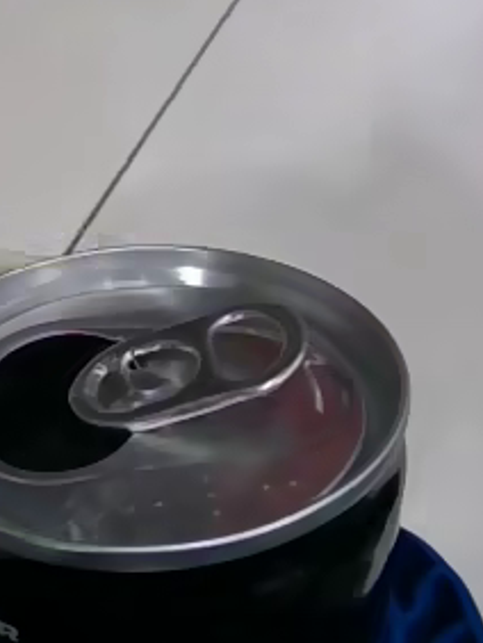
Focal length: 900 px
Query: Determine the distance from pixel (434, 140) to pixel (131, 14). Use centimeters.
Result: 20.8 centimeters.
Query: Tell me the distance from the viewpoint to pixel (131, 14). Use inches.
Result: 22.1 inches.
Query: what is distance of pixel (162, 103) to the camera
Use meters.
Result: 0.543 meters.
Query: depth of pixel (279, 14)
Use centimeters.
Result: 57.2 centimeters.
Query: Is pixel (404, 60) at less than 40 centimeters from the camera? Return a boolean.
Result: False
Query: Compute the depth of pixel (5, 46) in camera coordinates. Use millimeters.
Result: 544 millimeters.
